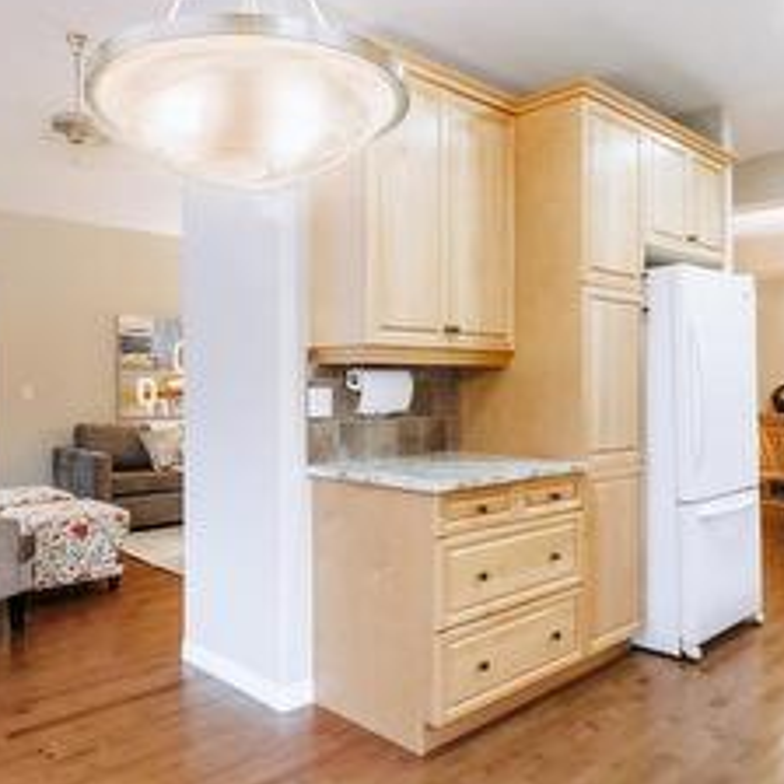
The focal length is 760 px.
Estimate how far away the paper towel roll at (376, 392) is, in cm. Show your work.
Edge pixels: (346, 386), (414, 386)
Actual span: about 29.4 cm
Span in the image = 414 - 346 = 68 px
Depth = focal length * actual span / span in the image = 760 * 29.4 / 68 = 328.6 cm
